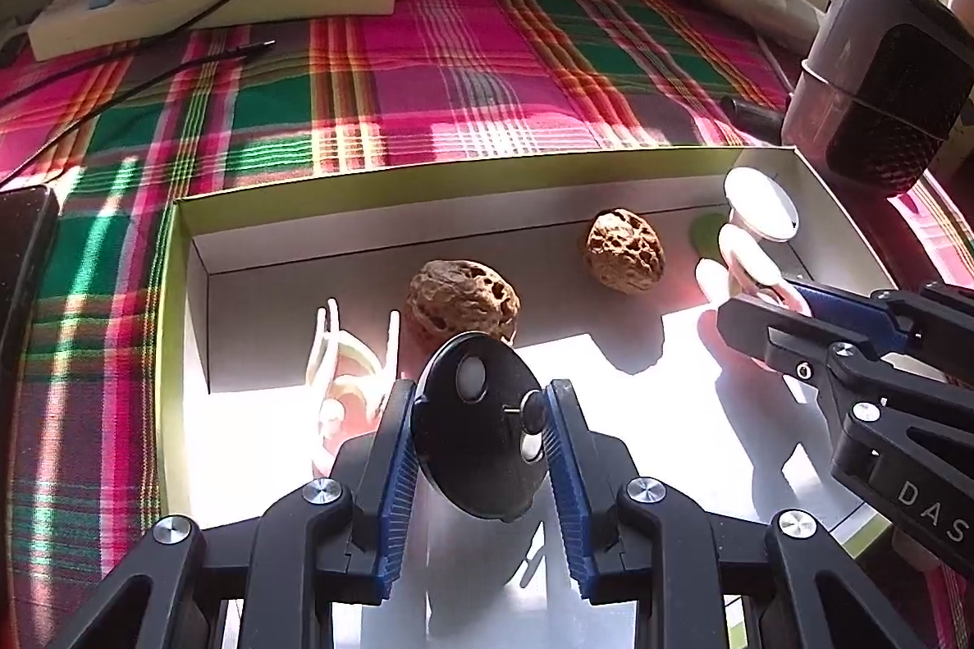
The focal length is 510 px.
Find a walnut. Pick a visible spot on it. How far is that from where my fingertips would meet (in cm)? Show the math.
Where the fingertips would meet: pixel (479, 396), depth ≈ 13.1 cm
Walnut: pixel (620, 250), depth ≈ 15.3 cm
Ahead = object depth − fingertip depth = 15.3 − 13.1 = 2.2 cm
Right of the fingertips ≈ 4.4 cm
Down from the fingertips ≈ -3.9 cm
Distance = √(ahead² + right² + down²) = √(2.2² + 4.4² + (-3.9)²) = 6.3 cm
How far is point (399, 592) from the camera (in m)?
0.104
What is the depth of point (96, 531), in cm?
9.5
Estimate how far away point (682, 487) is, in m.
0.131
